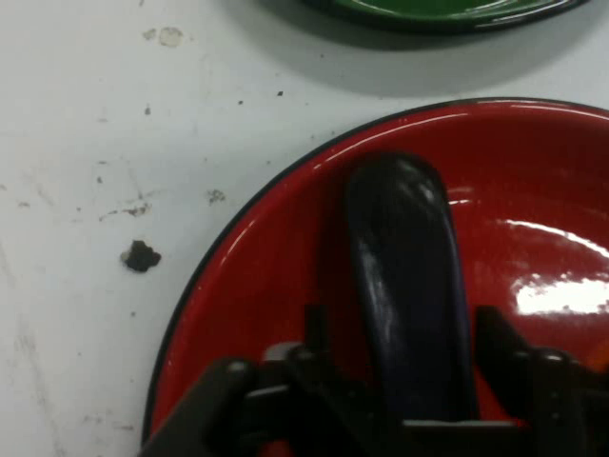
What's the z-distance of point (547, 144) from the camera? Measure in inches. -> around 8.6 in
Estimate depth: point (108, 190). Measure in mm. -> around 258 mm
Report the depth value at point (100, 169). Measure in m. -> around 0.262 m
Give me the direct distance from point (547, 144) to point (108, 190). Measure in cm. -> around 18.3 cm
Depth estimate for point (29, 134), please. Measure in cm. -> around 27.1 cm
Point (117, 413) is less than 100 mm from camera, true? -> no
